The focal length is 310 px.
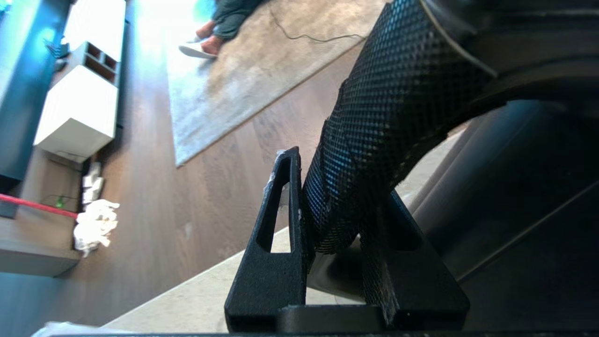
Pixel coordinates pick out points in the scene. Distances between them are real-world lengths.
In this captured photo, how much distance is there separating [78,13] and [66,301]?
9.656 feet

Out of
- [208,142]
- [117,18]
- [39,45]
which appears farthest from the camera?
[117,18]

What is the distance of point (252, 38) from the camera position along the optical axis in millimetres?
2141

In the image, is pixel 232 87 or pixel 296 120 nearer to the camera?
pixel 296 120

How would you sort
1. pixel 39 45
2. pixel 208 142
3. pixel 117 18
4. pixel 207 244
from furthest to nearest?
pixel 117 18 → pixel 39 45 → pixel 208 142 → pixel 207 244

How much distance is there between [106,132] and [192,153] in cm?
92.2

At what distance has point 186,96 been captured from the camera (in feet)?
7.41

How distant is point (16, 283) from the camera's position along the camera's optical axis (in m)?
2.40

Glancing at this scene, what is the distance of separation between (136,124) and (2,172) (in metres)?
0.88

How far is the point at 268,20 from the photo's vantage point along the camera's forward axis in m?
2.12

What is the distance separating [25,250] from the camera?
73.10 inches

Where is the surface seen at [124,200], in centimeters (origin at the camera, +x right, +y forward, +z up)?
(-124.0, 212.7, -19.9)

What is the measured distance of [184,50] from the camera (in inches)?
86.88

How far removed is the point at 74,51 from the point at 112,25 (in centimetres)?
71.0

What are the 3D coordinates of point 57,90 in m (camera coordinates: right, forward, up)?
(-2.002, 2.477, 0.674)

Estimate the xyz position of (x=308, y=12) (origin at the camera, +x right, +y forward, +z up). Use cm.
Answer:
(5.0, 193.2, 102.1)

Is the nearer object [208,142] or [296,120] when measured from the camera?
[296,120]

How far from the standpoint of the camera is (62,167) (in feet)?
7.69

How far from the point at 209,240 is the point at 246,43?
139.8 cm

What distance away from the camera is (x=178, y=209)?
1.81 m

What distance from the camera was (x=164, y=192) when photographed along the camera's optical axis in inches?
76.36

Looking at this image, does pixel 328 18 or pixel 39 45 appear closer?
pixel 328 18

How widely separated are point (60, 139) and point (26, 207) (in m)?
0.54
